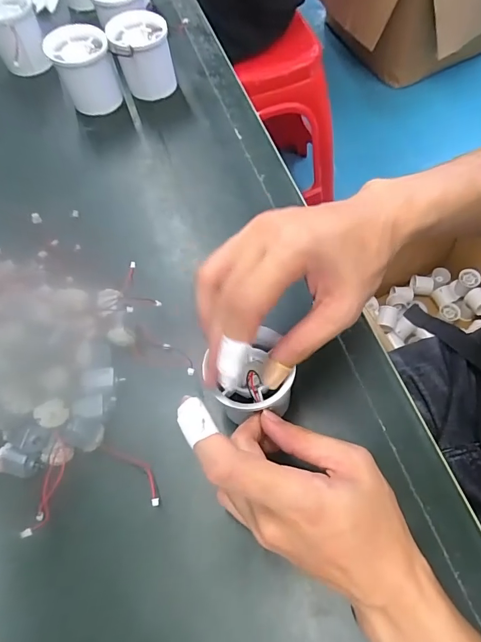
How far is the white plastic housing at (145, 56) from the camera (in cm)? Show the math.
Edges: (131, 10), (156, 101)
Actual size ≈ 9.6 cm
Size in the image = sqrt((156 - 131)^2 + (101 - 10)^2) = 94 px
Focal length ≈ 410 px
Depth = focal length * actual size / size in the image = 410 * 9.6 / 94 = 41.9 cm
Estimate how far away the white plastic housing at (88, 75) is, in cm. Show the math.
Edges: (64, 25), (109, 115)
Actual size ≈ 9.8 cm
Size in the image = sqrt((109 - 64)^2 + (115 - 25)^2) = 101 px
Depth = focal length * actual size / size in the image = 410 * 9.8 / 101 = 39.8 cm
